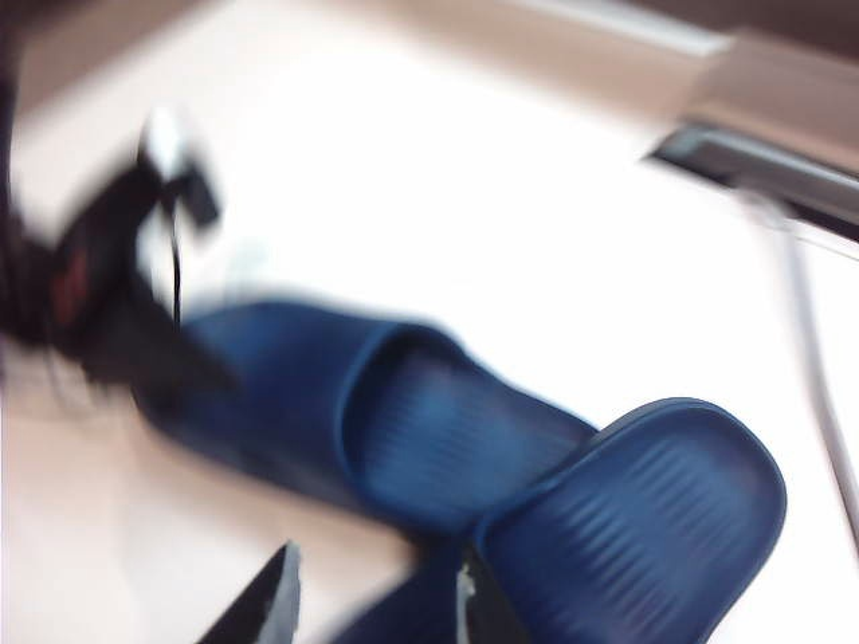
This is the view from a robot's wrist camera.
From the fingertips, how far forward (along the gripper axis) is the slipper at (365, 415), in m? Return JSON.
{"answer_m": 0.190}
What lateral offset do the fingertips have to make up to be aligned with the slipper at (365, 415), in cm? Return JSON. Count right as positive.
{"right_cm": -3.3}
